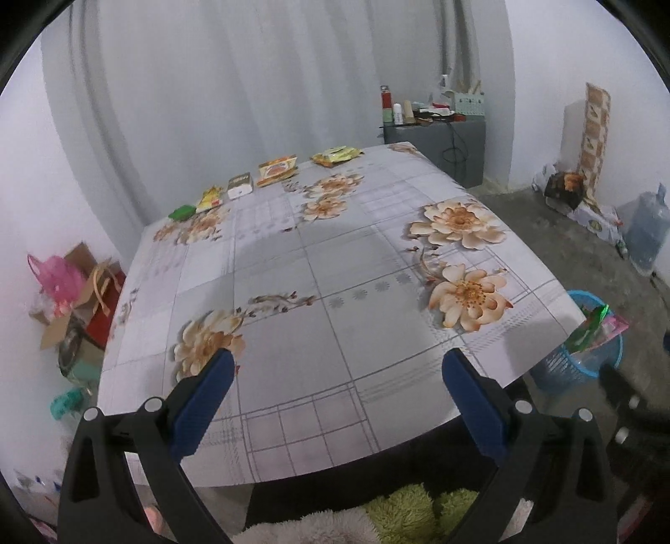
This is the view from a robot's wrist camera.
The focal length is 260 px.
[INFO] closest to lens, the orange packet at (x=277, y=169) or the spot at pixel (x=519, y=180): The orange packet at (x=277, y=169)
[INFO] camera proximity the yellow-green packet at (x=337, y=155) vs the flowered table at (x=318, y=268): The flowered table
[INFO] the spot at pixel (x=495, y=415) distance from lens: 0.061 meters
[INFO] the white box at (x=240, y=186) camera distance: 0.503 meters
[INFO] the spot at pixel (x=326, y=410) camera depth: 0.184 meters
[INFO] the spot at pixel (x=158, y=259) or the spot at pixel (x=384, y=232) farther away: The spot at pixel (x=158, y=259)
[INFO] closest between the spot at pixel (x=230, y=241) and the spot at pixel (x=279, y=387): The spot at pixel (x=279, y=387)
